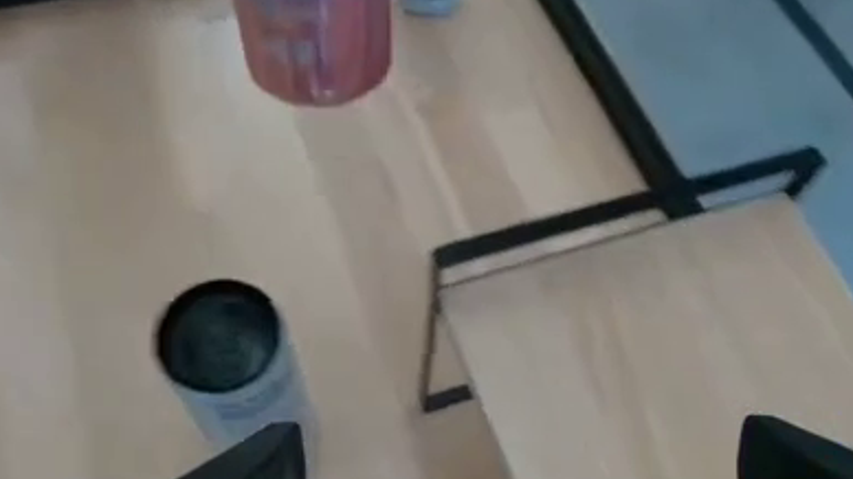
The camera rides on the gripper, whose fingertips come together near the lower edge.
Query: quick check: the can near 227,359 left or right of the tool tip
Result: Going by the photo, left.
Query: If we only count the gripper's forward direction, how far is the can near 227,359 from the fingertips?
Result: It's 18.2cm.
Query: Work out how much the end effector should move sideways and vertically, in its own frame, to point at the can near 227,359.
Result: The gripper should go 10.4cm to the left and 5.7cm down.
